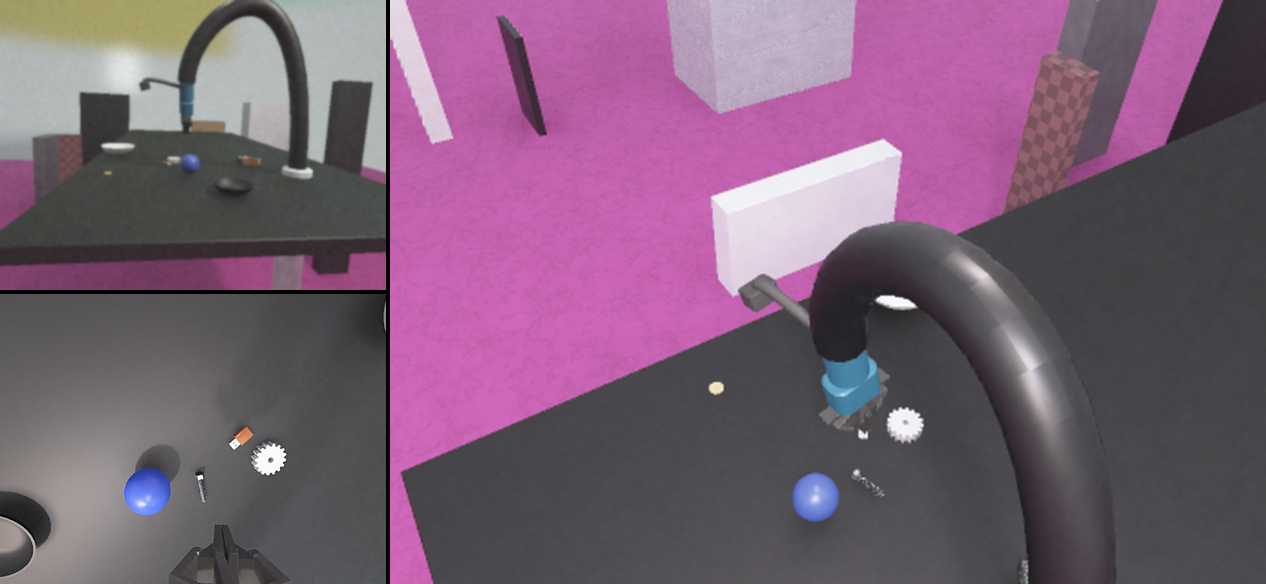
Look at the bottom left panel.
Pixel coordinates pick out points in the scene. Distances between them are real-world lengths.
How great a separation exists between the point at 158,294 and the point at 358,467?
0.401 meters

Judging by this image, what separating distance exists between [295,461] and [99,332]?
0.317 metres

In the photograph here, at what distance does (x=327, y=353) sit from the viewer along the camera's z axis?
24.9 cm

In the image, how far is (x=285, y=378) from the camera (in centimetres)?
25.0

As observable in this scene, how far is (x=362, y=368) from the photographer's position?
26.3cm

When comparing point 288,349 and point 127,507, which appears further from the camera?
point 127,507

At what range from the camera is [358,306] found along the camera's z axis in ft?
0.776

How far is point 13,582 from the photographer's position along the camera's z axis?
27.7 centimetres

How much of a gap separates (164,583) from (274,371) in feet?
1.252

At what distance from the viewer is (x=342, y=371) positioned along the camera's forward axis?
26.0 cm

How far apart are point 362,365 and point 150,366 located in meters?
0.297

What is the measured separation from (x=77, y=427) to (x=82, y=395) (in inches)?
1.59

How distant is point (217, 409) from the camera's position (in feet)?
0.812

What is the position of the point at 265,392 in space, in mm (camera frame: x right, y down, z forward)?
(99, -64, 251)

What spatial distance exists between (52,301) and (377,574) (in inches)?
29.84

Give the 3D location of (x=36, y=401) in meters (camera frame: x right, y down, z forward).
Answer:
(-0.177, -0.043, 0.212)

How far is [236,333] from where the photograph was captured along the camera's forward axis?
8.78 inches

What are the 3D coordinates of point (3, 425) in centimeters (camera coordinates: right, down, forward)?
(-21.7, -1.6, 21.4)

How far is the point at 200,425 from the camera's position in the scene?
0.251 m

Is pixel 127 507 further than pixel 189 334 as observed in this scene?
Yes
